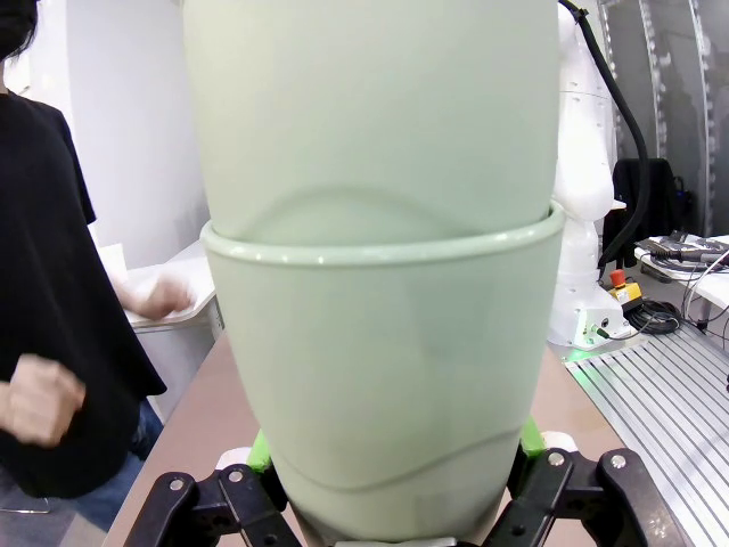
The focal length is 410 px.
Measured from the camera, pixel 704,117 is 227.6 cm away.
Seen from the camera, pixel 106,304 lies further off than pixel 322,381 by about 51.2 cm.
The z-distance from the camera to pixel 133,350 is 63.0 cm.
